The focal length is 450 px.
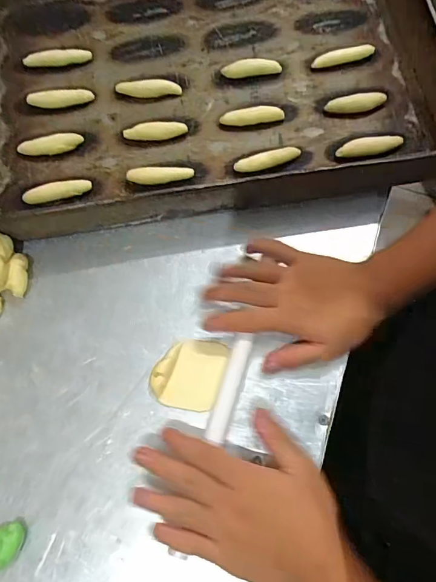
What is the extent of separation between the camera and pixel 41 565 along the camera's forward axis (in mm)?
364

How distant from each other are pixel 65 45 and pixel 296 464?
1.714 ft

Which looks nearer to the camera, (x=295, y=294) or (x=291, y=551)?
(x=291, y=551)

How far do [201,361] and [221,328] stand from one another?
38 mm

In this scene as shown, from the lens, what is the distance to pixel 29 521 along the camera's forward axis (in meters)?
0.374

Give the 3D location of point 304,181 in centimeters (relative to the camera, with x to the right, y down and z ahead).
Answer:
(8.3, -10.5, 42.7)

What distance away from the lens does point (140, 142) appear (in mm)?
492

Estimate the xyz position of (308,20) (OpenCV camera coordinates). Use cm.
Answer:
(11.0, -32.9, 54.5)

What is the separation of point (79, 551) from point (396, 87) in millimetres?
566

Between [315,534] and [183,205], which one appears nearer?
[315,534]

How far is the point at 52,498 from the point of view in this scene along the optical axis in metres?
0.381

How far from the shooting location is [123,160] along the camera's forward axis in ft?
1.594

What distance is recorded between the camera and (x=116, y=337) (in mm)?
428

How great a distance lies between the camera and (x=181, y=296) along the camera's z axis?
0.434 m

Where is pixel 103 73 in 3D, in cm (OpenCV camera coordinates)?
(-13.2, -25.3, 51.8)

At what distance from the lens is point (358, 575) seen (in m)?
0.305

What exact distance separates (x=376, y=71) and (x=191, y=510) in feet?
1.650

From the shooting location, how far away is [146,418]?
0.402 m

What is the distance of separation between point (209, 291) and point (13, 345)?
0.637 feet

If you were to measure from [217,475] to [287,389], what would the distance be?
101 millimetres

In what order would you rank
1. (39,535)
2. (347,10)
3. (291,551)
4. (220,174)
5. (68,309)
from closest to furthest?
(291,551)
(39,535)
(68,309)
(220,174)
(347,10)

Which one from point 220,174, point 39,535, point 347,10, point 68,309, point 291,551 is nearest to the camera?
point 291,551

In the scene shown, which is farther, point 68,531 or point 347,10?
point 347,10
